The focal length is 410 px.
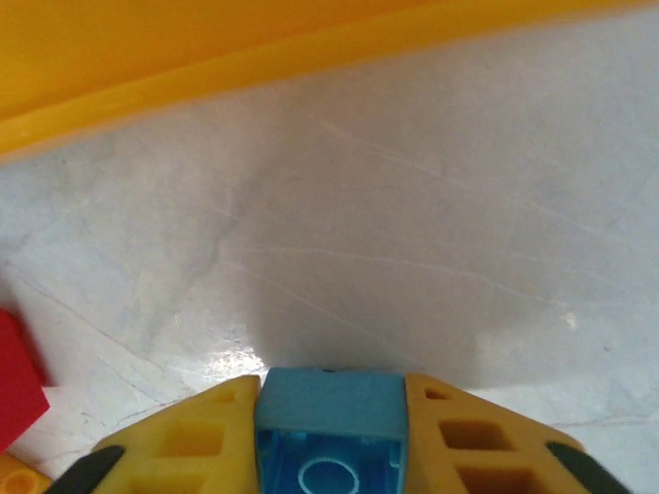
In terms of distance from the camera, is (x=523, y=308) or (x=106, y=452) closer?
(x=106, y=452)

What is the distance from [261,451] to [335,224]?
4.6 cm

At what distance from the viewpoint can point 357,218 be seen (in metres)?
0.09

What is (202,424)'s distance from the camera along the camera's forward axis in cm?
7.0

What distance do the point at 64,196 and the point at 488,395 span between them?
0.11m

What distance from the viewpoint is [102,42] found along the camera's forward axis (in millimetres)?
79

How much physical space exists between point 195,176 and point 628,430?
11.7 centimetres

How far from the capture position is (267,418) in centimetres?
7.5

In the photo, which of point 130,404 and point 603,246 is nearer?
point 603,246

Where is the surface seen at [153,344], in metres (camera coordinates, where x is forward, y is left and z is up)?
(0.104, 0.044, -0.025)

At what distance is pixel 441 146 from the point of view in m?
0.08

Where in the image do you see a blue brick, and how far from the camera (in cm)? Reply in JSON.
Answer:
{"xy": [330, 412], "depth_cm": 7.6}

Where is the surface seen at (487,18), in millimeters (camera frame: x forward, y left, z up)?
(70, -28, 40)

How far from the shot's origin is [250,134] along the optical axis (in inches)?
3.22

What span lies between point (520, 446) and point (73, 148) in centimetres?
10.3

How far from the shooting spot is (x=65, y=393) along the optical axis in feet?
0.37

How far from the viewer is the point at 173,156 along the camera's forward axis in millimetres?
85
